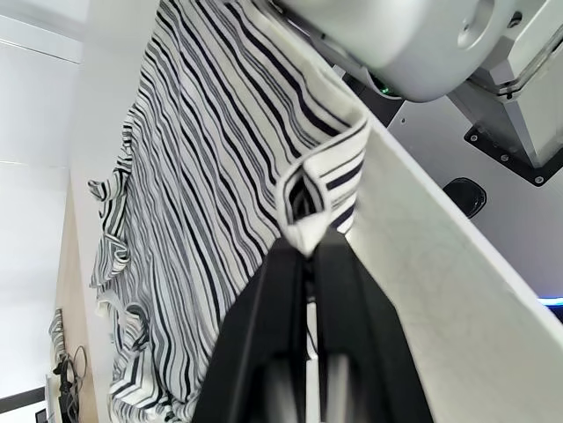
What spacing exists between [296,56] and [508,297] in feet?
0.451

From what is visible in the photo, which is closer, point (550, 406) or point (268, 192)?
point (550, 406)

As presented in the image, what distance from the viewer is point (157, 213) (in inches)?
10.72

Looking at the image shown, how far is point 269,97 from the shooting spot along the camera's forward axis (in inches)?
5.94

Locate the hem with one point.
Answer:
(320, 176)

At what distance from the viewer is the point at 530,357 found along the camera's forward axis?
9.3cm

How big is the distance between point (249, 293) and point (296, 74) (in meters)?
0.115

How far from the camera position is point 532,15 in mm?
157

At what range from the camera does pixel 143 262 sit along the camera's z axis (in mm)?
298

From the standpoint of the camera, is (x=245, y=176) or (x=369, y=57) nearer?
(x=369, y=57)

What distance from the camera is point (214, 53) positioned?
185 mm

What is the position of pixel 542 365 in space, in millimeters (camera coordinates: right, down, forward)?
(87, 48, 91)

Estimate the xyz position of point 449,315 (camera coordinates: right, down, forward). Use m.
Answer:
(0.068, 0.038, 0.113)

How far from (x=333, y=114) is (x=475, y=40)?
88 millimetres

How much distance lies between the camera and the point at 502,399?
0.101 meters

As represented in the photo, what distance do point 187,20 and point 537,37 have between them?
25.2cm

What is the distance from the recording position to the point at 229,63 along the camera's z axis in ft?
0.577
